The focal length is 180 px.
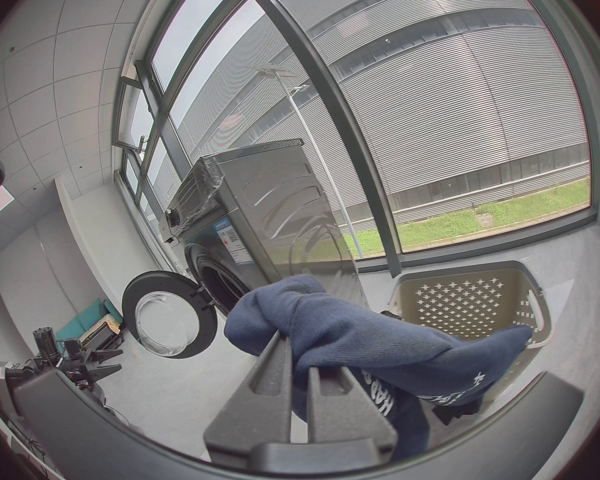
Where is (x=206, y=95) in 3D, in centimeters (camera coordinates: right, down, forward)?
(-75.4, -116.3, 106.2)

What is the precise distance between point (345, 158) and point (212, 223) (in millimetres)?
782

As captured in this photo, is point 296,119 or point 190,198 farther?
point 296,119

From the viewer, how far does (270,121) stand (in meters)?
0.968

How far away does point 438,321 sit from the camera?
477mm

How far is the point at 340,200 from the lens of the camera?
1.014 meters

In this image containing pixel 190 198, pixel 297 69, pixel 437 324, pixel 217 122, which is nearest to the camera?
pixel 190 198

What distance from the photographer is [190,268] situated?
660 mm

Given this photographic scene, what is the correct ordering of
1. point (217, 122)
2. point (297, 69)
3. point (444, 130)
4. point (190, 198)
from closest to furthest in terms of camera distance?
1. point (190, 198)
2. point (444, 130)
3. point (297, 69)
4. point (217, 122)

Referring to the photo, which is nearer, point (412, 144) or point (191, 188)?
point (191, 188)

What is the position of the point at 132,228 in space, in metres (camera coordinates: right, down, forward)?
(-3.616, -0.207, 2.938)

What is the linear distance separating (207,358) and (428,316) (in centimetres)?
127.2

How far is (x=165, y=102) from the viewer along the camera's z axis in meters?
1.195

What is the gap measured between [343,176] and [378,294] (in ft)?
2.223

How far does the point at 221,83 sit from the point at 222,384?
76.91 inches

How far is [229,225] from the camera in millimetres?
335

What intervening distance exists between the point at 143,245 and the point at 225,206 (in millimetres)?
4252

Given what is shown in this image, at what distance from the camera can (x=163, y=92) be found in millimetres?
1181

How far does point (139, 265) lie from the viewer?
9.561 feet

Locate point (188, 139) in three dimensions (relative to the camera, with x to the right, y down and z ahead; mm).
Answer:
(-1072, -961, 1384)

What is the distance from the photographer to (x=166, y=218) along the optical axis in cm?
49.2

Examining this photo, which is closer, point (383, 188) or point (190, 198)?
point (190, 198)

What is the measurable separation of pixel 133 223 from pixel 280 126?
4.033 metres
